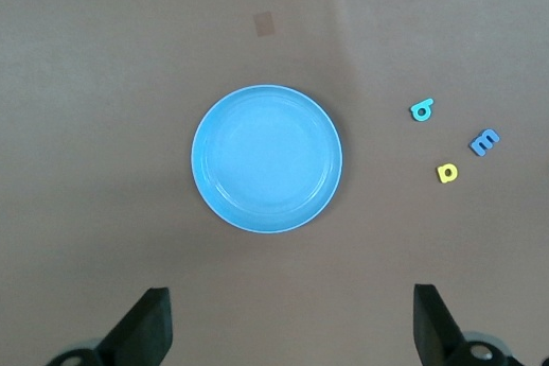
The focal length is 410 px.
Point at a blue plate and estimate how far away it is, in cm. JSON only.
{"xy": [266, 146], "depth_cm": 55.8}
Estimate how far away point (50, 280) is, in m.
0.58
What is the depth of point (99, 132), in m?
0.56
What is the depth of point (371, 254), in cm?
58.4
